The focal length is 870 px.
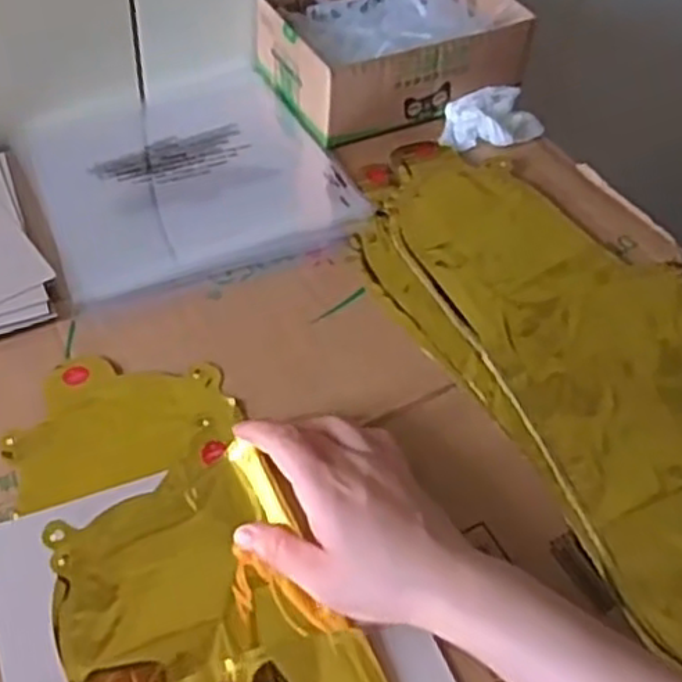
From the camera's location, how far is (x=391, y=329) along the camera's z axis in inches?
21.71

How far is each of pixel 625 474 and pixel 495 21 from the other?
38.6 cm

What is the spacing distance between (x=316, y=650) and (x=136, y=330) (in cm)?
21.6

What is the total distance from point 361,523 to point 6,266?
28.7 cm

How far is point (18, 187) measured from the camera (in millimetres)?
591

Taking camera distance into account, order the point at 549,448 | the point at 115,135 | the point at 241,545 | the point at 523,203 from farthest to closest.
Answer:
1. the point at 115,135
2. the point at 523,203
3. the point at 549,448
4. the point at 241,545

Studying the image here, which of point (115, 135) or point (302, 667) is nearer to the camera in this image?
point (302, 667)

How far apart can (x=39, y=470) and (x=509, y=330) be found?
0.948 feet

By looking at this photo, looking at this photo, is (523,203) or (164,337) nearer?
(164,337)

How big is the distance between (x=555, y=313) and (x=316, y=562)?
230 mm

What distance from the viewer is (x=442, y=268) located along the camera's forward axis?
582 millimetres

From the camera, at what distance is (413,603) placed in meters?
0.41

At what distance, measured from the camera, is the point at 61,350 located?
0.52 meters

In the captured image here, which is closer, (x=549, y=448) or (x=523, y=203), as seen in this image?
(x=549, y=448)

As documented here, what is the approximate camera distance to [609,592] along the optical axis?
462 millimetres

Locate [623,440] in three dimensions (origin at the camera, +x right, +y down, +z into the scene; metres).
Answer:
(0.155, 0.052, 0.511)

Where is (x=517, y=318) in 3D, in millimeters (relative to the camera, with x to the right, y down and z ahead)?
(108, -17, 556)

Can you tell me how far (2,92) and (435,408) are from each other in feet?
1.47

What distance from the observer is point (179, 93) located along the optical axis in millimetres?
705

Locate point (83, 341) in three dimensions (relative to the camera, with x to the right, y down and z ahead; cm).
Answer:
(-15.8, -0.1, 52.3)

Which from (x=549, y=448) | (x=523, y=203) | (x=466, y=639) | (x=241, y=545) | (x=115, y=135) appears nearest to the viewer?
(x=466, y=639)

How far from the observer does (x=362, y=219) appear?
0.60 m

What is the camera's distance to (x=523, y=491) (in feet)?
1.60
